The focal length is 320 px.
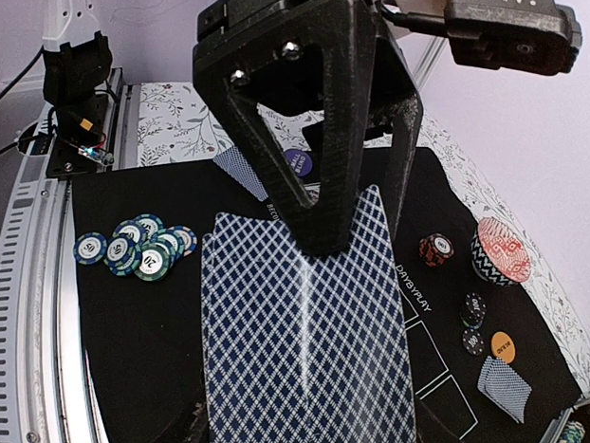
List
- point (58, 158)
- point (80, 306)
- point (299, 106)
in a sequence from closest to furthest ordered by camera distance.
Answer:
point (299, 106) → point (80, 306) → point (58, 158)

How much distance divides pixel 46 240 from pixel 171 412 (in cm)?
22.5

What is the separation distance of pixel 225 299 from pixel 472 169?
0.724m

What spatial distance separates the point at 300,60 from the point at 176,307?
26.0 centimetres

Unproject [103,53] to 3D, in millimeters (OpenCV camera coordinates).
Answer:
(-234, -205, 311)

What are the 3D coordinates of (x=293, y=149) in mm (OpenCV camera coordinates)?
(-2, -104, 460)

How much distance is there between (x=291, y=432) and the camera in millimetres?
65

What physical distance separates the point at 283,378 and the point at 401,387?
0.029 m

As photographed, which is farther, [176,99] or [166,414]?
[176,99]

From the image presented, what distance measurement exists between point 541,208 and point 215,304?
0.693 meters

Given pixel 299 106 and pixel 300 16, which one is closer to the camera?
pixel 300 16

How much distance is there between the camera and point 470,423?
0.915ft

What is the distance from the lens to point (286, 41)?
0.297ft

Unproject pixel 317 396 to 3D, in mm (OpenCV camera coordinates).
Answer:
(5, 42, 69)

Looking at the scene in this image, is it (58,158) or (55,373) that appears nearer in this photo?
(55,373)

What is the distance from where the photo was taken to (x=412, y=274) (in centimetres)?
39.7

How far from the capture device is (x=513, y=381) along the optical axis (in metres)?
0.319

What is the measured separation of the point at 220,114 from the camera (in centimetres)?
10.8

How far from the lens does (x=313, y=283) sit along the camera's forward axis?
89 mm

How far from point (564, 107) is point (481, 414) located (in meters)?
0.563

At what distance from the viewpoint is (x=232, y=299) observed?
84 mm

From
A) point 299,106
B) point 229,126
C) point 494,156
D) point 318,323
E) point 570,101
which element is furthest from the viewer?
point 494,156

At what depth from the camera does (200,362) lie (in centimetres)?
26.2
